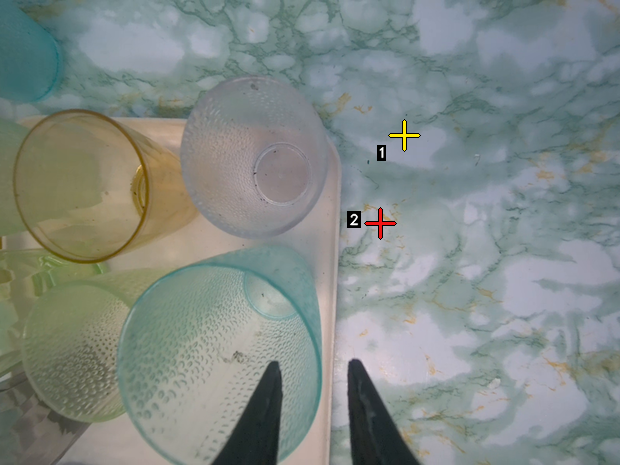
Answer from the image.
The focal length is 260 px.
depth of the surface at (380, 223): 20.6 centimeters
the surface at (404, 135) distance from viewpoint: 19.8 centimeters
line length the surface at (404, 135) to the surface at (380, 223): 6.5 centimeters
